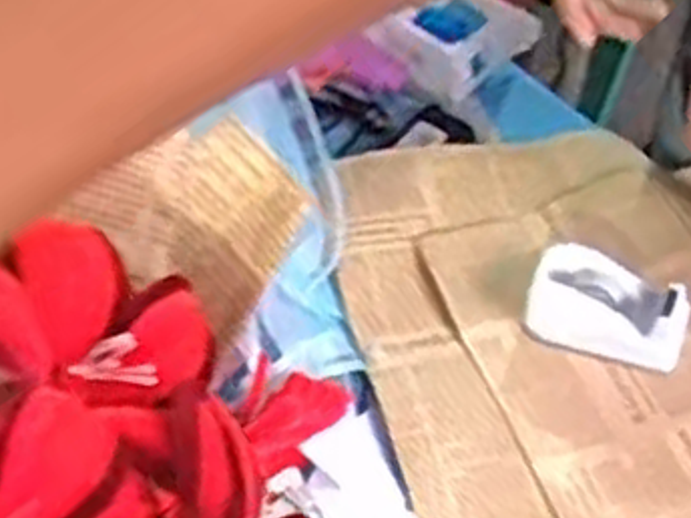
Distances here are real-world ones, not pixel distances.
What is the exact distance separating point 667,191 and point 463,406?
0.22m

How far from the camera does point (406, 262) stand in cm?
89.3

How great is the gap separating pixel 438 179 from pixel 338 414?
7.97 inches

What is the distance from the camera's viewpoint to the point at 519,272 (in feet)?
2.94

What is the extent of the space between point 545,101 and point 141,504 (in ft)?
2.33

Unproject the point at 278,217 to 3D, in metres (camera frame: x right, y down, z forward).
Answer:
(-0.021, -0.013, 0.418)

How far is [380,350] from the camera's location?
86.0 cm

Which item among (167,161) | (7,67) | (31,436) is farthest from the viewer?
(167,161)

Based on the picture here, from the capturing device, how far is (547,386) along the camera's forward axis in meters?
0.84

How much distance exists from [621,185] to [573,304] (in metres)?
0.13

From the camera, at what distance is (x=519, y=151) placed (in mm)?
942

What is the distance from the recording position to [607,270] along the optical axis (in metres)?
0.86

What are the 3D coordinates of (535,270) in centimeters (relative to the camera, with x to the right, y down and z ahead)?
(12.7, 0.7, 88.4)

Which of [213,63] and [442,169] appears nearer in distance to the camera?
[213,63]

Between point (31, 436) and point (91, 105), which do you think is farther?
point (31, 436)

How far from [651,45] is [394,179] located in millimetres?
207

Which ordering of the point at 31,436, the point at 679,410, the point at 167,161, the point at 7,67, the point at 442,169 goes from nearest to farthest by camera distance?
the point at 7,67 < the point at 31,436 < the point at 167,161 < the point at 679,410 < the point at 442,169

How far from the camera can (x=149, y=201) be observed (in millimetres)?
415

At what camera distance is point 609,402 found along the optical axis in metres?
0.84

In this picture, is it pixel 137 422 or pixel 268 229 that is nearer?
pixel 137 422

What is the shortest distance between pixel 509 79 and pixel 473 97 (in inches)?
1.79

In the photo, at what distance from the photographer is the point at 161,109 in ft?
0.62

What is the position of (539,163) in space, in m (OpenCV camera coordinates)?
(0.138, -0.068, 0.946)
